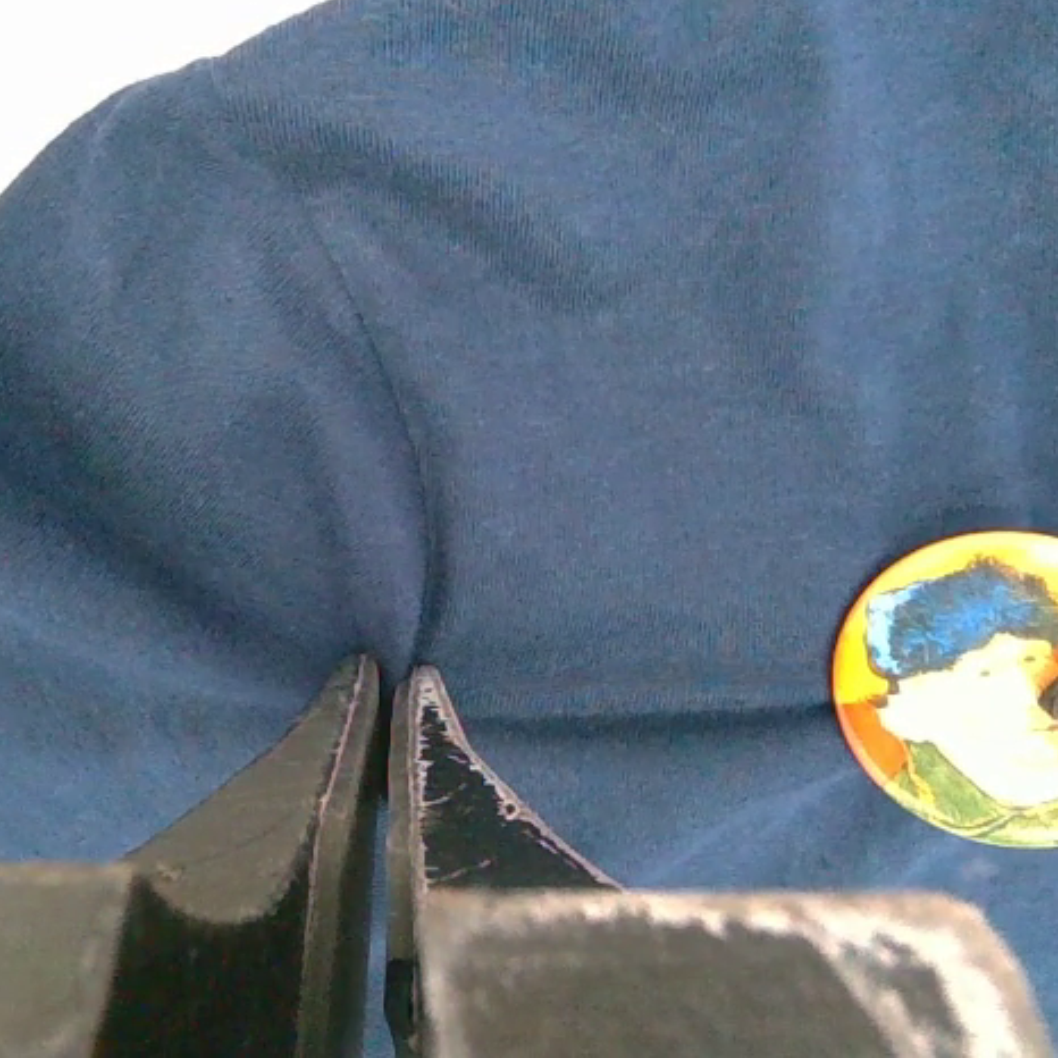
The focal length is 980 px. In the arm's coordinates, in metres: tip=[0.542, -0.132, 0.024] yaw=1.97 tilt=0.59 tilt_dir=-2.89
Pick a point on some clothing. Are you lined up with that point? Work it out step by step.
Clothing: pixel (591, 296)
Where the gripper would land: (391, 678)
Error right in the picture ~ 0.025 m
Error up in the picture ~ 0.057 m
Picture right, in the arm's axes = (cos(yaw), sin(yaw)) = (cos(1.97), sin(1.97)) = (-0.389, 0.921)
Picture up, in the arm's axes = (-sin(yaw), cos(yaw)) = (-0.921, -0.389)
Move = error right * picture right + error up * picture up = 0.025 * (-0.389, 0.921) + 0.057 * (-0.921, -0.389) = (-0.062, 0.001) m
Goal = tip + move = (0.542, -0.132) + (-0.062, 0.001) = (0.480, -0.131) m
Distance to move = sqrt((-0.062)**2 + 0.001**2) = 0.062 m
Lined up (within 0.02 m)? 0.062 >= 0.02, so no
